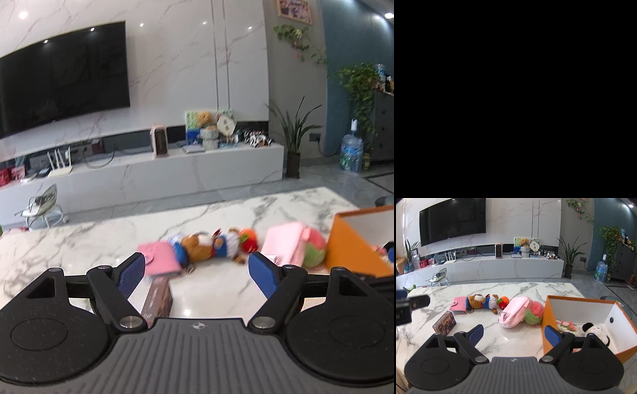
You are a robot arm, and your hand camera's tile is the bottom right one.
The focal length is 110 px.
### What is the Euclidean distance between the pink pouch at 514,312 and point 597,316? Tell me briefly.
Around 0.323 metres, point to point.

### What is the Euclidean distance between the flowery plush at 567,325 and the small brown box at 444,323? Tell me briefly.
Around 0.371 metres, point to point.

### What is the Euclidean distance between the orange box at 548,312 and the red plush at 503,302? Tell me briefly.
Around 0.199 metres, point to point.

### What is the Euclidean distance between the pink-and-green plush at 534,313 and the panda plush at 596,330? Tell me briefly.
Around 0.206 metres, point to point.

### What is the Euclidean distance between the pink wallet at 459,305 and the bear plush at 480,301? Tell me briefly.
Around 0.104 metres, point to point.

